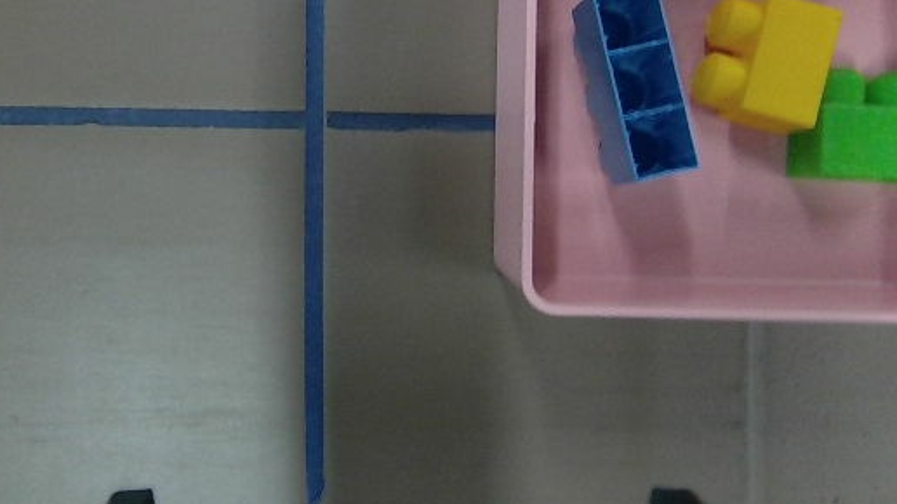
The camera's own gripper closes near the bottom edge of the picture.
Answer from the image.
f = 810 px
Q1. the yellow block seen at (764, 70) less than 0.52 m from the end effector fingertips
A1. yes

